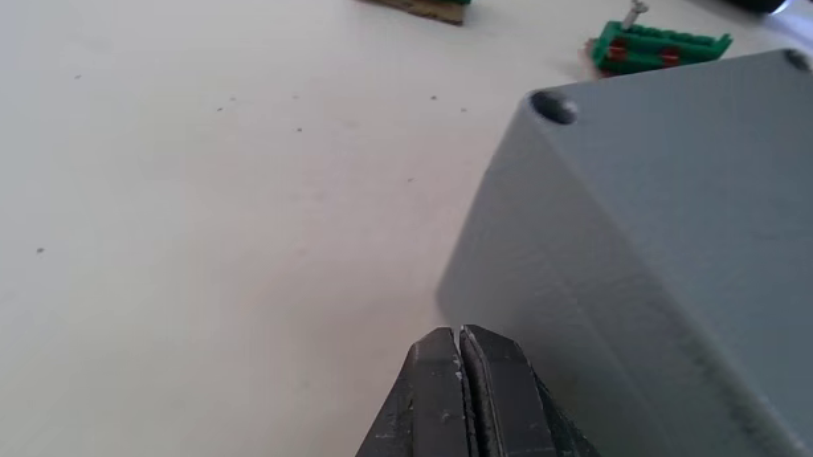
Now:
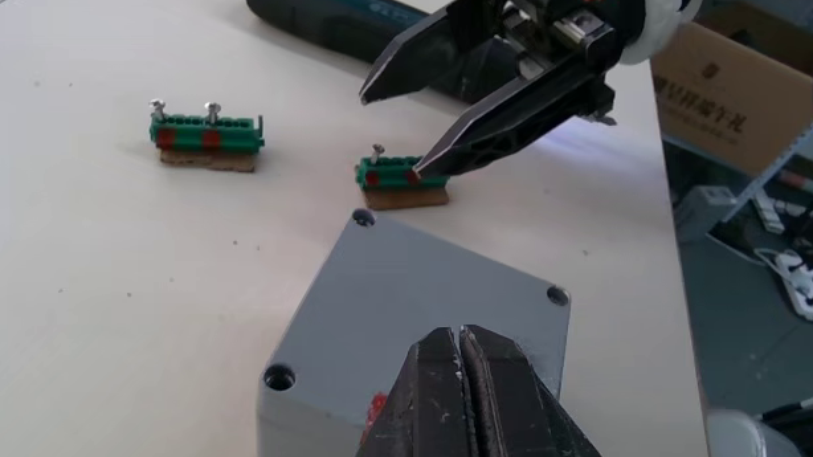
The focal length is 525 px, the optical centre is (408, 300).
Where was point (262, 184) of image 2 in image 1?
[471, 41]
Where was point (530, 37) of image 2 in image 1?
out of view
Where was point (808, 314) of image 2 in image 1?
out of view
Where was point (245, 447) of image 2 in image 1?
hidden
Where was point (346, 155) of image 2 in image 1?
[574, 27]
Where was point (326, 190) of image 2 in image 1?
[549, 61]
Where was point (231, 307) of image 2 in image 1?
[424, 172]
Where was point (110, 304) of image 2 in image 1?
[276, 137]
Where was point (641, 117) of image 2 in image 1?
out of view
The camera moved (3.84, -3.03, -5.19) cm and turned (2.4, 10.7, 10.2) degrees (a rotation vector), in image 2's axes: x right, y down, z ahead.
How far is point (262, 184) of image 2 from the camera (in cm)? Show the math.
In image 1: (471, 41)
Lens distortion: small
Without the rotation = (471, 41) rotated by (-2.4, -10.7, -10.2) degrees = (329, 69)
Disparity in y = 69 − 184 = -115 px
Pixels from centre = 69 − 300 = -231 px
Depth = (focal length × move down − pixels from centre × move ahead) / disparity = (525 × (-3.03) − (-231) × (-5.19)) / (-115) = (-1590.75 − 1198.89) / (-115) = -2789.64 / (-115) = 24.3 cm
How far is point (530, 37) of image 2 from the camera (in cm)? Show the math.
In image 1: out of view, so can't triangulate
Depth by eye ≈ 21.5 cm
